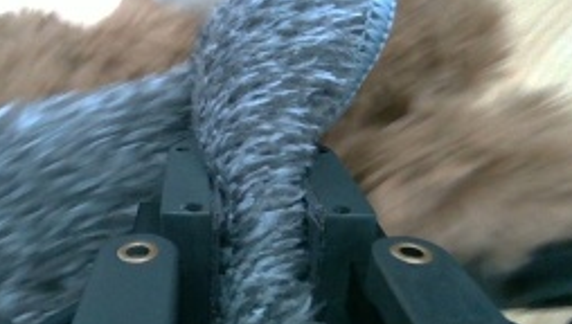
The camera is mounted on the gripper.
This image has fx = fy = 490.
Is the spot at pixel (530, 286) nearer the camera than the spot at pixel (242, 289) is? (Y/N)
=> N.
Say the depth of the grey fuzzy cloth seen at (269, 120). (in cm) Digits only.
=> 9.4
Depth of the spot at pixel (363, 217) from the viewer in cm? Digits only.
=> 8.3
